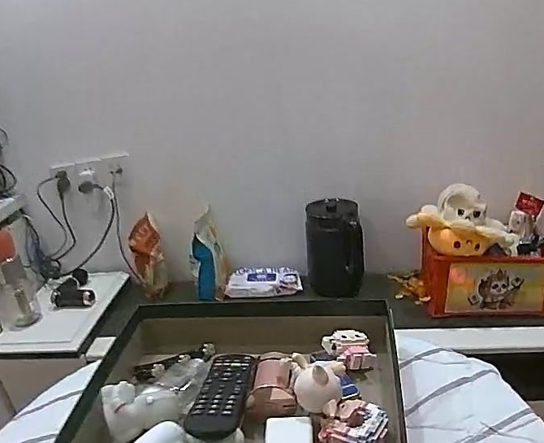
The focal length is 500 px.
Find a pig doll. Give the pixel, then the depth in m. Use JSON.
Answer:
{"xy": [313, 387], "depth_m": 0.394}

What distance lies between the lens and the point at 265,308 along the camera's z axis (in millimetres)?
528

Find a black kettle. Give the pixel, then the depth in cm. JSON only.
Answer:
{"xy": [331, 248], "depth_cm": 120.0}

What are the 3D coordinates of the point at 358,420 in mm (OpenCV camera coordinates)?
(74, 165, 392)

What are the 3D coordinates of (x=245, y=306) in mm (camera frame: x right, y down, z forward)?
(-28, 91, 531)

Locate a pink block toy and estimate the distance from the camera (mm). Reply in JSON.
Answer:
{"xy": [356, 428], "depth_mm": 378}

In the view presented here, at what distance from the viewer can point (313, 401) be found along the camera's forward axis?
39.4 cm

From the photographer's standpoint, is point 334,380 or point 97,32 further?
point 97,32

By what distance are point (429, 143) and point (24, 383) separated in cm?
121.4

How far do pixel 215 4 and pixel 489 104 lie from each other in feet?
2.351

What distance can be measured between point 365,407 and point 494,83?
1041 millimetres

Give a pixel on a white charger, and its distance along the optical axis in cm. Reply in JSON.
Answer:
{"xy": [287, 437], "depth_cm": 37.5}

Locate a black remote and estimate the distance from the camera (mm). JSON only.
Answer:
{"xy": [222, 396], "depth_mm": 419}

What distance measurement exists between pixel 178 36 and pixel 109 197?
47.4 cm

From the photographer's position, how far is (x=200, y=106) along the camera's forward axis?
1267 millimetres

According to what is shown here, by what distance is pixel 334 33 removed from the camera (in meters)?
1.171

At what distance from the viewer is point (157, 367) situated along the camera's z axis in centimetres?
49.8

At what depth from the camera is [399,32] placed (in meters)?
1.153

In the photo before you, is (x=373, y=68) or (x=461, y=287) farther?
(x=373, y=68)

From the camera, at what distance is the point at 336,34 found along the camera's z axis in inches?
46.16

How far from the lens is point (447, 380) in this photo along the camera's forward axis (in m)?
0.452

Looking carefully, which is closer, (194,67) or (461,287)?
(461,287)
